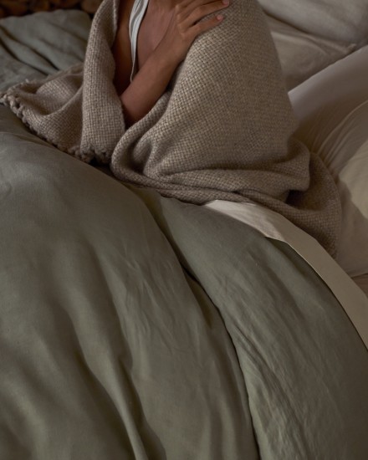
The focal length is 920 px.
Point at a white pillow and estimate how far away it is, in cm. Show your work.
Position in the image: (304, 52)
Edge pixels: (274, 43), (340, 58)
Size in the image = √((340 − 274)² + (58 − 43)²) = 68 px
Physical size ≈ 20.0 cm
Depth = focal length × physical size / size in the image = 920 × 20.0 / 68 = 270.6 cm
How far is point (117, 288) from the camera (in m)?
1.768
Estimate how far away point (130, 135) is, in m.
2.031
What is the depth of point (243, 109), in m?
2.018
